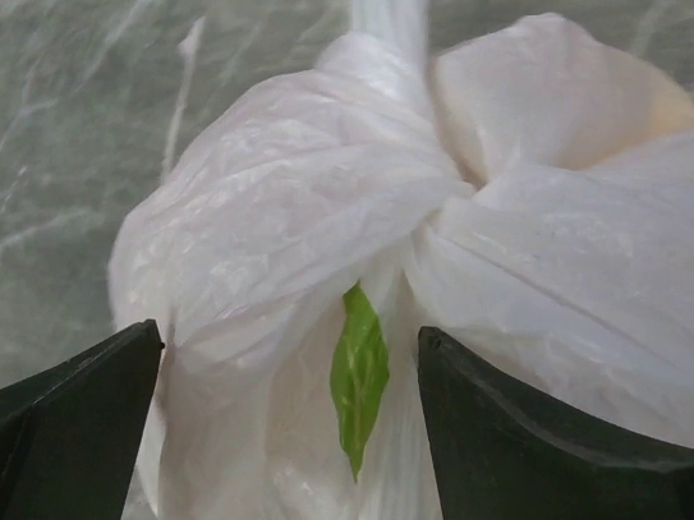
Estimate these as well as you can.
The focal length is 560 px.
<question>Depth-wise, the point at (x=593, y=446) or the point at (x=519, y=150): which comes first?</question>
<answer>Comparing the point at (x=593, y=446) with the point at (x=519, y=150), the nearer to the camera is the point at (x=593, y=446).</answer>
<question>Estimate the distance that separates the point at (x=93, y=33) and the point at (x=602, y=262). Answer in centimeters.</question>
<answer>The estimated distance from the point at (x=602, y=262) to the point at (x=93, y=33) is 29.2 cm.</answer>
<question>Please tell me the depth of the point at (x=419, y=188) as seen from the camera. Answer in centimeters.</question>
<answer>The point at (x=419, y=188) lies at roughly 17.4 cm from the camera.</answer>
